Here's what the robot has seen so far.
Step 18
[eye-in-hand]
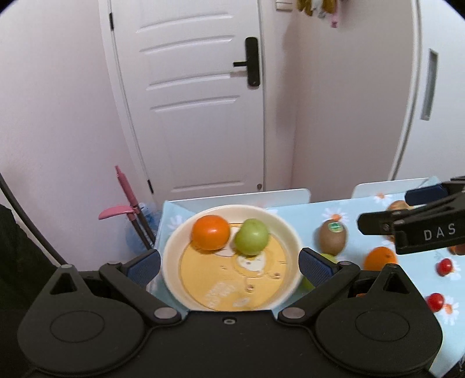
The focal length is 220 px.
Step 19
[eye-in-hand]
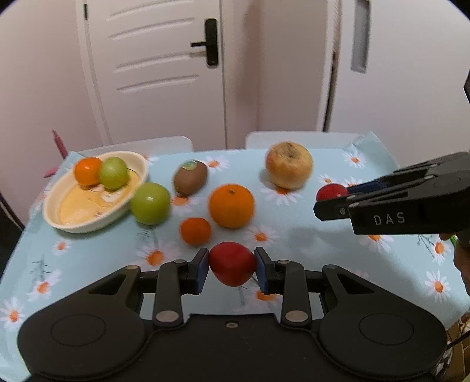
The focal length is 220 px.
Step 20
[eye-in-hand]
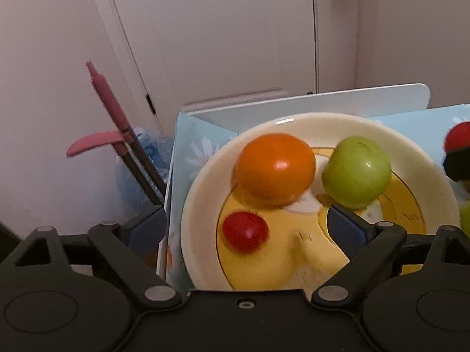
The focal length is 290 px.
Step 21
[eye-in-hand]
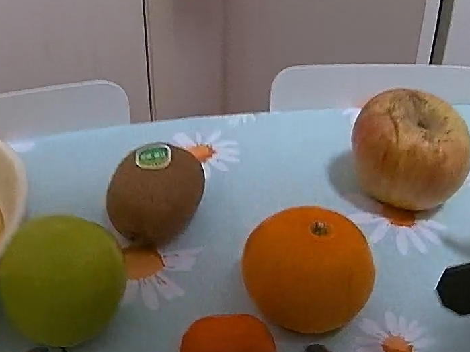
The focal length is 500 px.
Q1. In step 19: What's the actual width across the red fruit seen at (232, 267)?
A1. 3.2 cm

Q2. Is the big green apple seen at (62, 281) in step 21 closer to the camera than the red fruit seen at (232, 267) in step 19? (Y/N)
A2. N

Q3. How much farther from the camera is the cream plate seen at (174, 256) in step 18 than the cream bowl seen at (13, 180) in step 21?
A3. 5.8 cm

